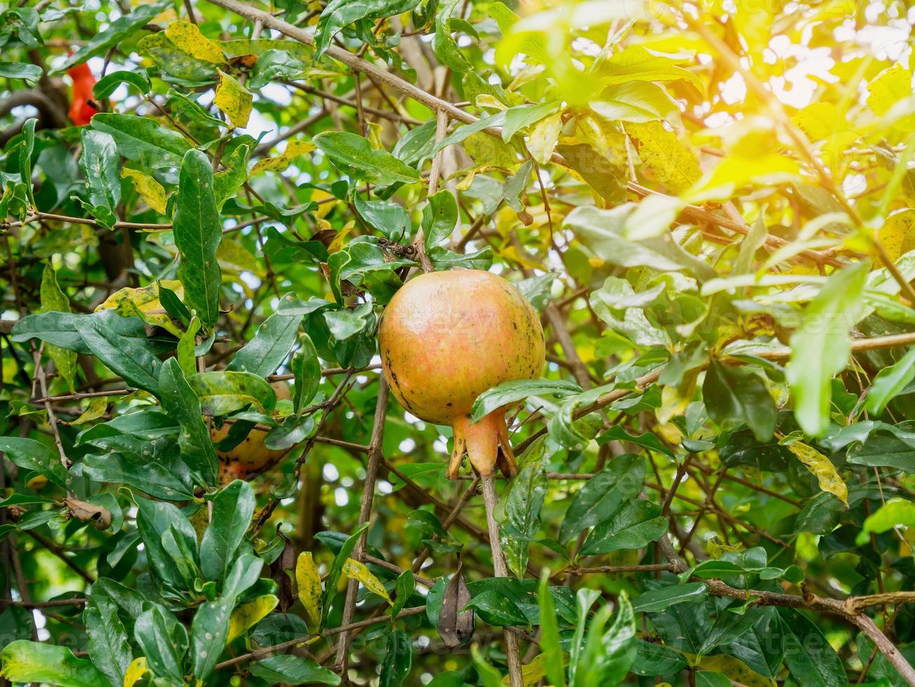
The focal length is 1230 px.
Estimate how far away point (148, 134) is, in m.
0.667
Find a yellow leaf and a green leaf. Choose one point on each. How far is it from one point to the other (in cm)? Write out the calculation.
Yellow leaf: pixel (144, 305), depth ≈ 64.5 cm
Green leaf: pixel (198, 237), depth ≈ 59.2 cm
Offset in the image plane ≈ 5.0 cm
Depth offset = 64.5 - 59.2 = 5.3 cm
Straight-line distance = sqrt(offset in the image plane^2 + depth offset^2) = sqrt(5.0^2 + 5.3^2) = 7.3 cm
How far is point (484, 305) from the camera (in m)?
0.561
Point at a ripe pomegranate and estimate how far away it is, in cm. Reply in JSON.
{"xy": [461, 356], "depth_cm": 55.5}
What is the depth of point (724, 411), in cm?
50.7
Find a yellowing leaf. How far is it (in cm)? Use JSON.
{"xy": [742, 176], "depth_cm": 41.5}
